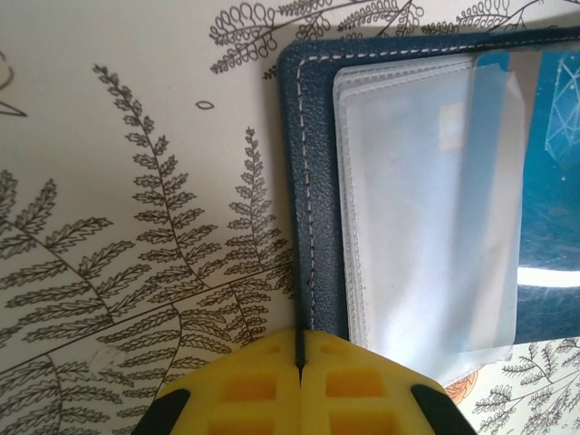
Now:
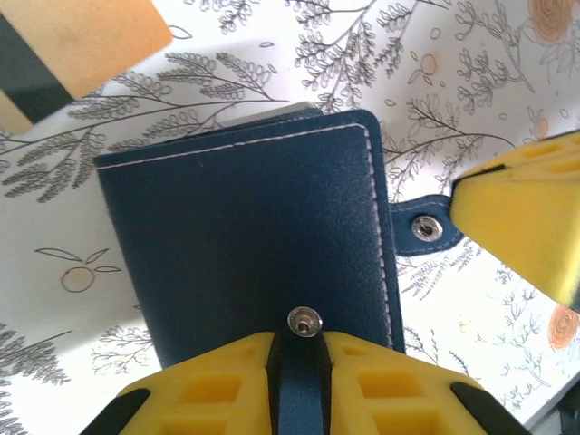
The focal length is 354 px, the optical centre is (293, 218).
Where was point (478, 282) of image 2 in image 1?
out of view
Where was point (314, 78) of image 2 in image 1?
out of view
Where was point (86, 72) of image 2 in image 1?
out of view
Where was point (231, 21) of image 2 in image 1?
out of view
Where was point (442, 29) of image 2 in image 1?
out of view
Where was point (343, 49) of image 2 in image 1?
out of view
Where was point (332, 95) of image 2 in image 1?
out of view
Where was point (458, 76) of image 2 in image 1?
out of view
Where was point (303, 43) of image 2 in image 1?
out of view
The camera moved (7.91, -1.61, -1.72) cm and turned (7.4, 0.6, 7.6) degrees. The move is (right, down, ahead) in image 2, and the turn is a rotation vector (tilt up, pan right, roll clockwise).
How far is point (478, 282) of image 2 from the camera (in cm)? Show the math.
Same point in image 1: out of view, so can't triangulate
Depth by eye ≈ 19.4 cm
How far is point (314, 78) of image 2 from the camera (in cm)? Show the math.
Same point in image 1: out of view, so can't triangulate
Depth by eye ≈ 13.2 cm
